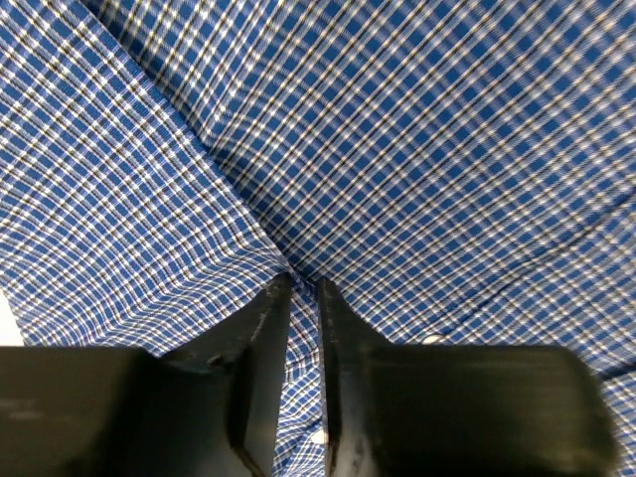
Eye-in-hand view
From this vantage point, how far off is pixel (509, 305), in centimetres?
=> 14.1
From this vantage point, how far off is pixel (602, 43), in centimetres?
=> 9.6
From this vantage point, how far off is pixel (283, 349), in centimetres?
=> 14.3
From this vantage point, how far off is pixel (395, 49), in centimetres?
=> 10.4
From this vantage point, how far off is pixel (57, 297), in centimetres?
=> 16.5
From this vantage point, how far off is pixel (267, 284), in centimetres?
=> 14.7
